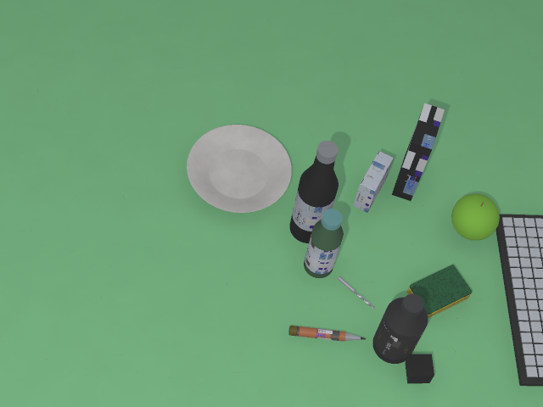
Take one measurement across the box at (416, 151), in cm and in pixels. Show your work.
Real size ~ 3.6 cm
Opposite edges: (407, 148), (429, 156)
Size in the image = sqrt((429 - 407)**2 + (156 - 148)**2) = 23 px
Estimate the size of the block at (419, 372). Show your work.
Real size ~ 4.2 cm
Opposite edges: (419, 354), (419, 382)
Size in the image = 382 - 354 = 28 px
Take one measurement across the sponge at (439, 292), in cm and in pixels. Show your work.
Real size ~ 5.9 cm
Opposite edges: (431, 275), (447, 307)
Size in the image = sqrt((447 - 431)**2 + (307 - 275)**2) = 36 px
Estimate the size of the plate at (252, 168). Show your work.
Real size ~ 17.4 cm
Opposite edges: (187, 168), (291, 168)
Size in the image = 291 - 187 = 104 px
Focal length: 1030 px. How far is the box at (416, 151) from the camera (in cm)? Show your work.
Distance = focal length * real size / size in the image = 1030 * 3.6 / 23 = 161.2 cm
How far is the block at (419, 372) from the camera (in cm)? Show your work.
Distance = focal length * real size / size in the image = 1030 * 4.2 / 28 = 154.5 cm
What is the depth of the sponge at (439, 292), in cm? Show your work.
Distance = focal length * real size / size in the image = 1030 * 5.9 / 36 = 168.8 cm
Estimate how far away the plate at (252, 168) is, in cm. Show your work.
Distance = focal length * real size / size in the image = 1030 * 17.4 / 104 = 172.3 cm
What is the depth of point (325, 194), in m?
1.56
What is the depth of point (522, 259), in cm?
168.7
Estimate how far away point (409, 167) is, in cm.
166.7
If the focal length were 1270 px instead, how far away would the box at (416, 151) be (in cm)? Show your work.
Distance = focal length * real size / size in the image = 1270 * 3.6 / 23 = 198.8 cm
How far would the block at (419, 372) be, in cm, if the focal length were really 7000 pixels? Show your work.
Distance = focal length * real size / size in the image = 7000 * 4.2 / 28 = 1050.0 cm
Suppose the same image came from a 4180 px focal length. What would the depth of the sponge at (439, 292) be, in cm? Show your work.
Distance = focal length * real size / size in the image = 4180 * 5.9 / 36 = 685.1 cm
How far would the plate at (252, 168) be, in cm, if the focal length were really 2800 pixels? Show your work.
Distance = focal length * real size / size in the image = 2800 * 17.4 / 104 = 468.5 cm
